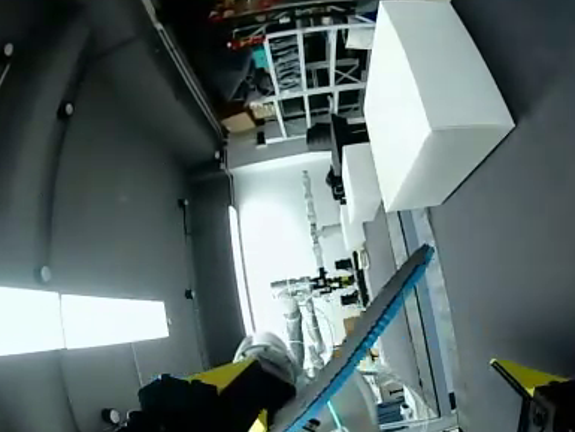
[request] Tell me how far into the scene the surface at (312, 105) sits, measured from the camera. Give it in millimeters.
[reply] 4659mm.
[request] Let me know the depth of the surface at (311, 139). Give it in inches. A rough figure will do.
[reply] 179in.
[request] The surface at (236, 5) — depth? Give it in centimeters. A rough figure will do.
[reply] 268cm.
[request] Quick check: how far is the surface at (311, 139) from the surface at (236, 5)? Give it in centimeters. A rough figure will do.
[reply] 233cm.
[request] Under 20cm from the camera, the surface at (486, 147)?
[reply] No.
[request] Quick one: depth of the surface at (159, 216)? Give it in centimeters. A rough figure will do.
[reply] 427cm.
